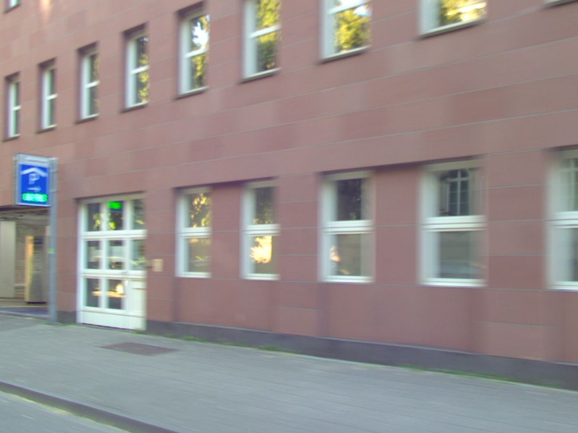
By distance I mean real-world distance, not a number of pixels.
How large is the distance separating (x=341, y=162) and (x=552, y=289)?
3039 millimetres

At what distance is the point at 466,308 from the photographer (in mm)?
7090

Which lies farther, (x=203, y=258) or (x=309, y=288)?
(x=203, y=258)

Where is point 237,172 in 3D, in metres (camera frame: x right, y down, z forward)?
(-0.80, -0.67, 9.22)

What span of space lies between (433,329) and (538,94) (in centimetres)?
287

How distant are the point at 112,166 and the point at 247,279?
3.86 m

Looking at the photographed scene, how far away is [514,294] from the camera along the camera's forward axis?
264 inches

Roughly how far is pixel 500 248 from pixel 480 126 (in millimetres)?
1384

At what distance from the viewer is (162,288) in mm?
10141

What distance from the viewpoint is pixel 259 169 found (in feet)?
29.4

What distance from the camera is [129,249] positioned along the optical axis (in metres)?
11.1

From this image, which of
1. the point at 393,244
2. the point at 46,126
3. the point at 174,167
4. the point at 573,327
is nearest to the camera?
the point at 573,327

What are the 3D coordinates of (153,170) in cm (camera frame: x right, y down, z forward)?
(-241, -78, 1043)

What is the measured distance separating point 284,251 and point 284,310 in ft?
2.72

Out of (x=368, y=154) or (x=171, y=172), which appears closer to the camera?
(x=368, y=154)

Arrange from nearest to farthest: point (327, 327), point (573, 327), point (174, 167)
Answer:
point (573, 327)
point (327, 327)
point (174, 167)

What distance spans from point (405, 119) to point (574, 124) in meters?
1.93

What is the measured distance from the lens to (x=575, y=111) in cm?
644

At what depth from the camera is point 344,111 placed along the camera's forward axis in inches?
321

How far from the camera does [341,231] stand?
8.32 m

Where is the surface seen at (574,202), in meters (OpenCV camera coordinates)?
(3.18, -0.15, 6.83)

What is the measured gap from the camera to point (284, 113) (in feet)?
28.8

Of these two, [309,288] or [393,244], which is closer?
[393,244]
